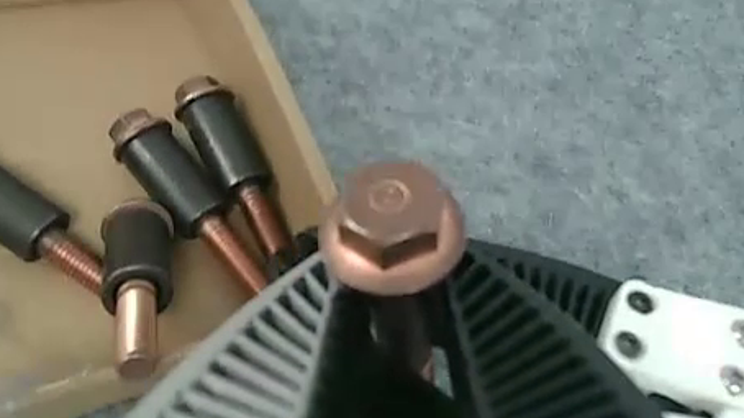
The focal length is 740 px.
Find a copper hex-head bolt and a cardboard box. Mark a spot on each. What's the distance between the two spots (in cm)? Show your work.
Copper hex-head bolt: pixel (394, 228), depth ≈ 9.8 cm
Cardboard box: pixel (77, 18), depth ≈ 26.3 cm
Offset in the image plane ≈ 14.0 cm
Depth offset = 26.3 - 9.8 = 16.5 cm
Straight-line distance = sqrt(offset in the image plane^2 + depth offset^2) = sqrt(14.0^2 + 16.5^2) = 21.6 cm
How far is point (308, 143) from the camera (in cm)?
22.9
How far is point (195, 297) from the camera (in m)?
0.23
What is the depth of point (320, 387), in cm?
9.0
